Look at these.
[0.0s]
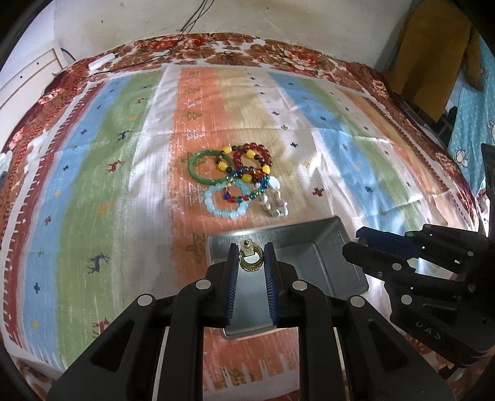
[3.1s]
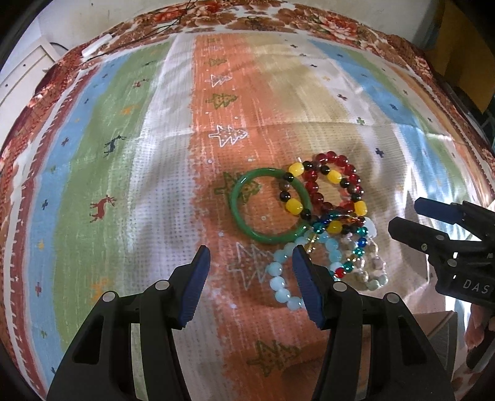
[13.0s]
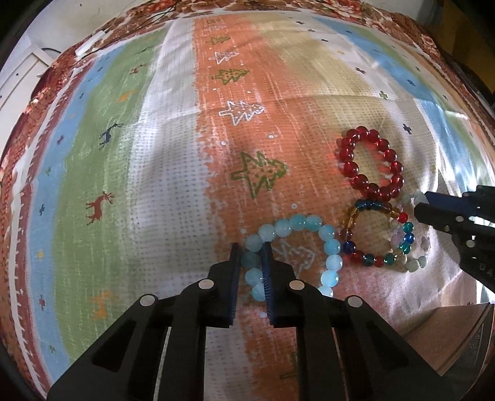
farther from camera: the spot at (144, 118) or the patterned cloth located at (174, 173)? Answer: spot at (144, 118)
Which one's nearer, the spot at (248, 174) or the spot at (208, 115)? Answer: spot at (248, 174)
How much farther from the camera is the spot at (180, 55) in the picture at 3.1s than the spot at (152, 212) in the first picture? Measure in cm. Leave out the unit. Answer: 6.0
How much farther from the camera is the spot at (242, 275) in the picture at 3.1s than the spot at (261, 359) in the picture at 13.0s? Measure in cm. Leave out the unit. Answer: 4.9
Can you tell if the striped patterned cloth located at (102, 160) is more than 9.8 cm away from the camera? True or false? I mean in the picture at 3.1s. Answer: true
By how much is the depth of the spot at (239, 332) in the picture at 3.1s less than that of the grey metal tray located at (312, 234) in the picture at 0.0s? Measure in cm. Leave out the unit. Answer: 9.3
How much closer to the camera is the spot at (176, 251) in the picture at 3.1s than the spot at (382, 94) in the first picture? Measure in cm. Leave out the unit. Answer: 64.2
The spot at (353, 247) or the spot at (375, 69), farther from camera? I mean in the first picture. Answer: spot at (375, 69)
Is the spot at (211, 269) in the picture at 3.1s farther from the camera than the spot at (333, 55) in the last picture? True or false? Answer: false
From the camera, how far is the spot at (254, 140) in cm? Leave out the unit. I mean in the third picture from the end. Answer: 34.6
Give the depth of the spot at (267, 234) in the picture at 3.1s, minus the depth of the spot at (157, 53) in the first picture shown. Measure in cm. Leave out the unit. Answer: -41.1
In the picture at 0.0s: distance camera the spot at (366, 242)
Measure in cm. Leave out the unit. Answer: 13.7
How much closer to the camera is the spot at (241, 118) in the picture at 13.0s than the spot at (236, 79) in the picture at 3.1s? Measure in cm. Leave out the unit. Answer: 8.9
